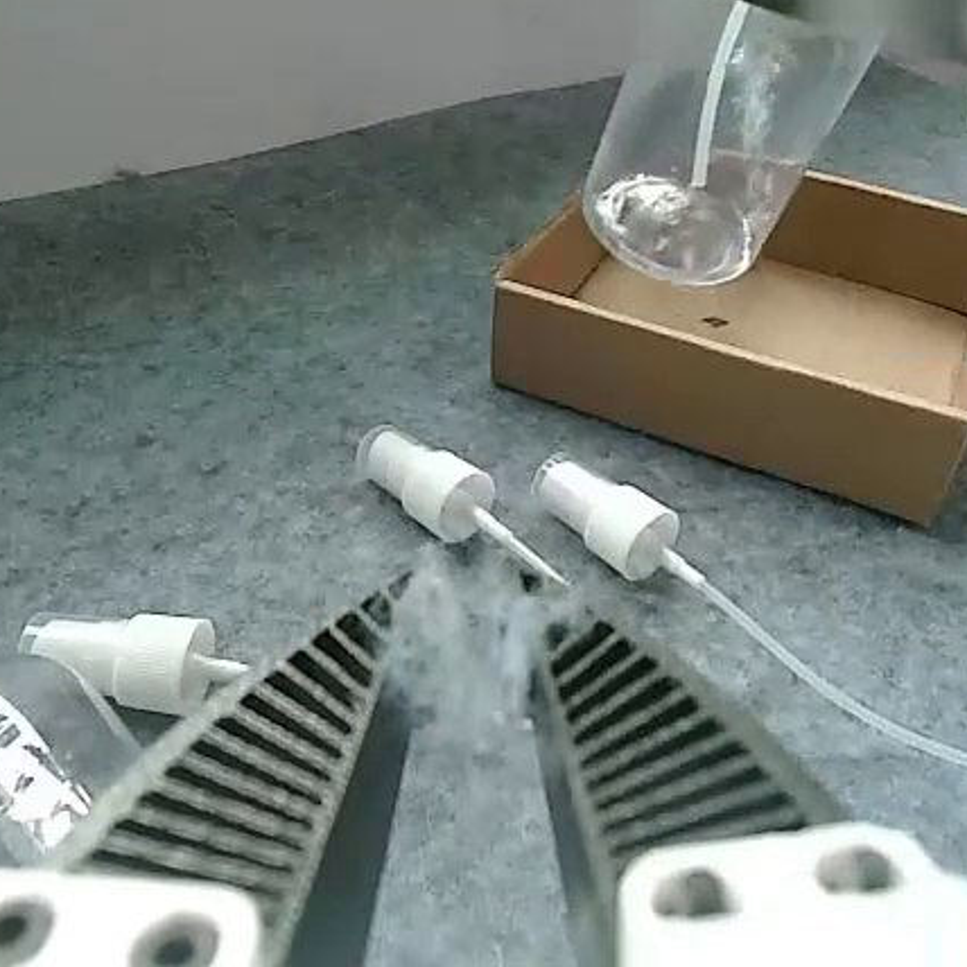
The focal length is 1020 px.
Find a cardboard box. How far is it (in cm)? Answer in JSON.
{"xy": [909, 299], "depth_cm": 41.9}
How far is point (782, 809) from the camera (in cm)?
8.6
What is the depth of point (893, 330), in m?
0.399
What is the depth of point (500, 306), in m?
0.337
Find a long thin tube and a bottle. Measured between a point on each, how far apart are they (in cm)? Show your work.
Long thin tube: at (674, 561), depth ≈ 28.4 cm
Bottle: at (733, 91), depth ≈ 17.8 cm
Offset across the image ≈ 9.7 cm
Depth offset = 28.4 - 17.8 = 10.6 cm
Straight-line distance = √(offset across the image² + depth offset²) = √(9.7² + 10.6²) = 14.4 cm
